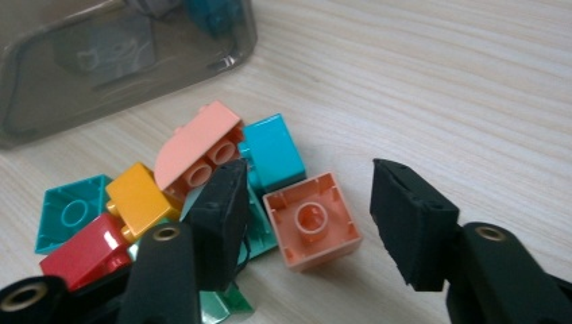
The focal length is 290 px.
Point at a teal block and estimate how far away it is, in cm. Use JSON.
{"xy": [76, 200], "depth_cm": 14.2}
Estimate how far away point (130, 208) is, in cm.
12.4
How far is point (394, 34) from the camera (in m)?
0.186
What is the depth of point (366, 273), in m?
0.128
